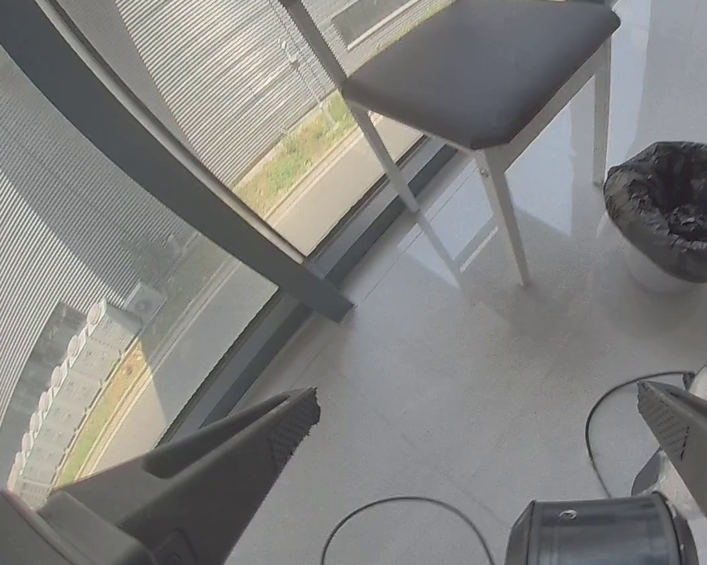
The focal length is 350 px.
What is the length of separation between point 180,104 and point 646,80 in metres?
1.252

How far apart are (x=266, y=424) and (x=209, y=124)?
0.688 metres

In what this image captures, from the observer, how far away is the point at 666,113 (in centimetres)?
61.3

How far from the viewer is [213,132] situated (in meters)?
0.645

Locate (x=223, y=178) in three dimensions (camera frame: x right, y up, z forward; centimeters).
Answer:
(-27.6, 20.2, 70.5)

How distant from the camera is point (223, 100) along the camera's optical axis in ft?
2.043

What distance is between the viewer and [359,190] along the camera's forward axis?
0.926 meters

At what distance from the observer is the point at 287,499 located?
0.747 m

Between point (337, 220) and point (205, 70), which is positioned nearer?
point (205, 70)

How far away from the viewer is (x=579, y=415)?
1.722 feet

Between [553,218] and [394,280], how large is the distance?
41.3 cm

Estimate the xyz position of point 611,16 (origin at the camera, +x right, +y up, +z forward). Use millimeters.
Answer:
(363, 399, 317)

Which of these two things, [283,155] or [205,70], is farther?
[283,155]

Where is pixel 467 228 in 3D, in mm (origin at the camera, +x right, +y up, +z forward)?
(273, 131, 805)

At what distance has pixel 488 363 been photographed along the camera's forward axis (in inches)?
25.76

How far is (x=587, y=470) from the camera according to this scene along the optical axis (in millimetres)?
481

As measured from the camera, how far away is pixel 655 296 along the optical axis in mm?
512

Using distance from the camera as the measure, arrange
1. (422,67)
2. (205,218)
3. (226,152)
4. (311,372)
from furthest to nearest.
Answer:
(311,372)
(226,152)
(205,218)
(422,67)

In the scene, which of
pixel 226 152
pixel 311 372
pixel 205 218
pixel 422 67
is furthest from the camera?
pixel 311 372

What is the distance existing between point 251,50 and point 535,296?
29.89 inches

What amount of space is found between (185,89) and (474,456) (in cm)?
85.0

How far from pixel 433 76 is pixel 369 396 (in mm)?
637

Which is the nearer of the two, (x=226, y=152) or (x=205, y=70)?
(x=205, y=70)
